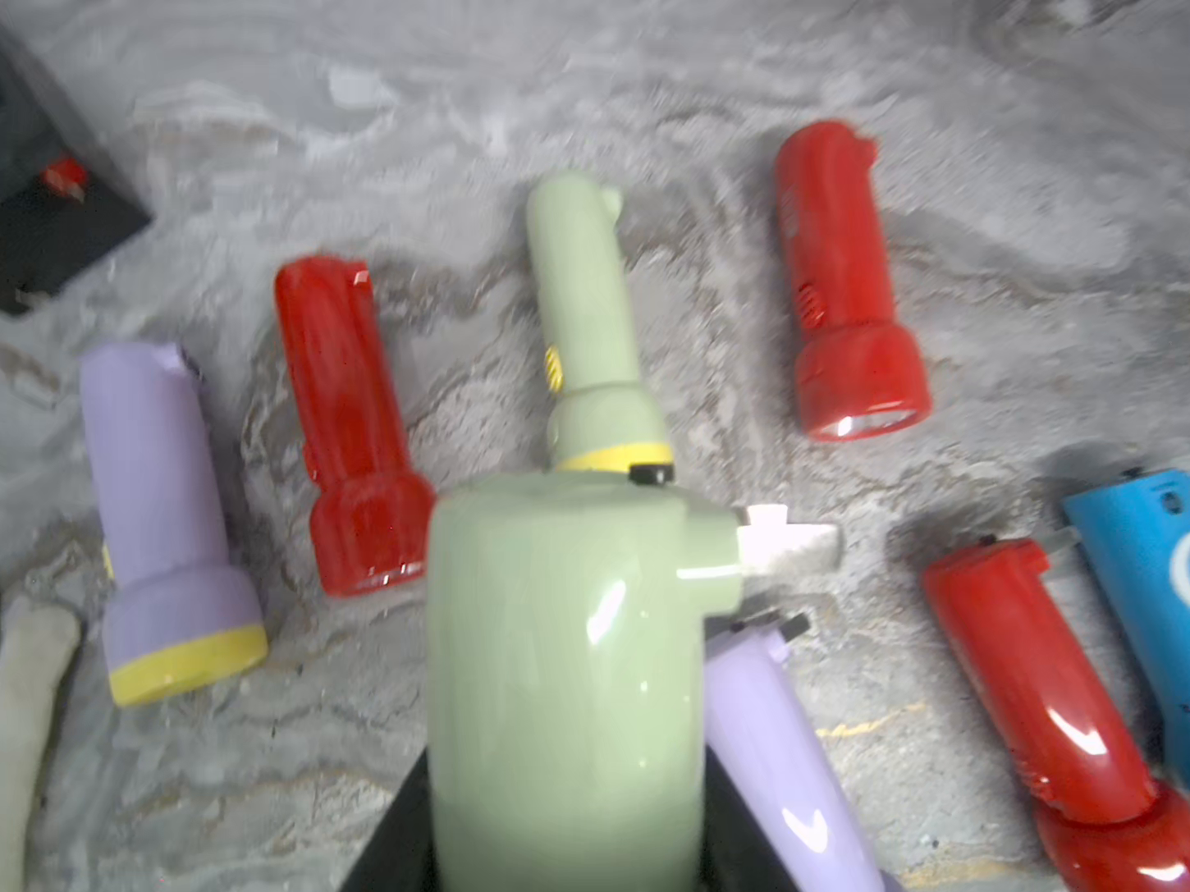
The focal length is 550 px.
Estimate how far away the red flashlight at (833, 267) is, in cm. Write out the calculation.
True size ≈ 12.2 cm
Edge pixels: (803, 128), (871, 434)
Size in pixels = √((871 - 803)² + (434 - 128)²) = 313 px
Distance from the camera = focal length · true size / size in pixels = 550 · 12.2 / 313 = 21.4 cm
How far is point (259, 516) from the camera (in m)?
0.226
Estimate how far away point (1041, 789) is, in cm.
19.5
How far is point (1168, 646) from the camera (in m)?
0.201
